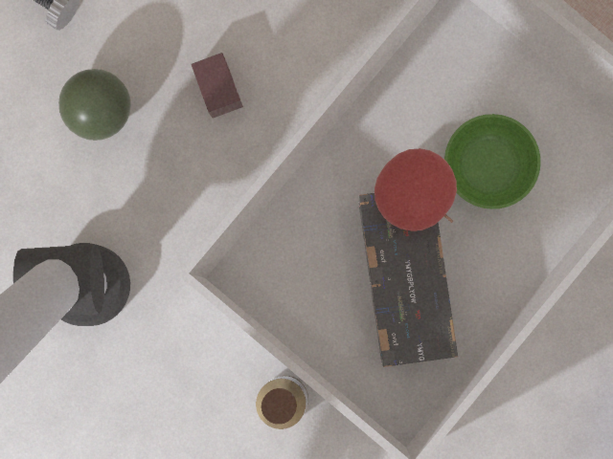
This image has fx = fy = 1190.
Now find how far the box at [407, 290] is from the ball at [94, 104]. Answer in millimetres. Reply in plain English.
They're about 329 mm apart.
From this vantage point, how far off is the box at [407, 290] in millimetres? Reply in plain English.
Approximately 1061 mm.
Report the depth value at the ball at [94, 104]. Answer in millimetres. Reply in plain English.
The camera is 1082 mm from the ball at [94, 104].
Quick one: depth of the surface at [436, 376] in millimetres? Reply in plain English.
Roughly 1114 mm.
